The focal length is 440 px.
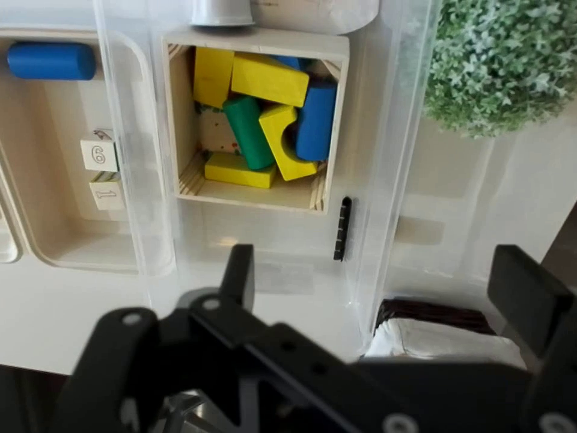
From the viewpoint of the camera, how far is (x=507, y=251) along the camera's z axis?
0.151 metres

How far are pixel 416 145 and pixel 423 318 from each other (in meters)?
0.185

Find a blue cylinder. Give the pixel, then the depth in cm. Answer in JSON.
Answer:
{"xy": [51, 61], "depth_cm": 36.3}

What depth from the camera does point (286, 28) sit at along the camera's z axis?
1.159 ft

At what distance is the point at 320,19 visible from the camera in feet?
1.138

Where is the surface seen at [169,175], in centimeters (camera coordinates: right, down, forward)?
(-10.0, -3.4, 36.9)

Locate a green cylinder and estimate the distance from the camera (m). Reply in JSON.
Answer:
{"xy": [249, 132], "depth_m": 0.368}

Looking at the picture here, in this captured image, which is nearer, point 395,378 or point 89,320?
point 395,378

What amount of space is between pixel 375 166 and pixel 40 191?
1.090 feet

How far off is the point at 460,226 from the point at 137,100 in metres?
0.331

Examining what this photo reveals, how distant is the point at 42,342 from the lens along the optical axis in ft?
1.934

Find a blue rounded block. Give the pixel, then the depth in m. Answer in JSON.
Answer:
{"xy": [315, 120], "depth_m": 0.357}

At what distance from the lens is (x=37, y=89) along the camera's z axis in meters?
0.403

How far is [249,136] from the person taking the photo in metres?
0.370

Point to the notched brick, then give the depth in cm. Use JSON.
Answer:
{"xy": [276, 144], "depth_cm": 36.9}

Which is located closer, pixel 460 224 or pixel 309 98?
pixel 309 98

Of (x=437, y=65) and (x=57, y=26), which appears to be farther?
(x=57, y=26)

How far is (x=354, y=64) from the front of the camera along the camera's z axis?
367mm

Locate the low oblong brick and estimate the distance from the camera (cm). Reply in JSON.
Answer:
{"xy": [238, 170], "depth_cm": 39.0}

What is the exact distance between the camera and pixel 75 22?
37.0 centimetres

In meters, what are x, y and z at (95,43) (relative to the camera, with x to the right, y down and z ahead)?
(-0.161, -0.145, 0.369)

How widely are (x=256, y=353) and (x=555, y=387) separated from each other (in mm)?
55
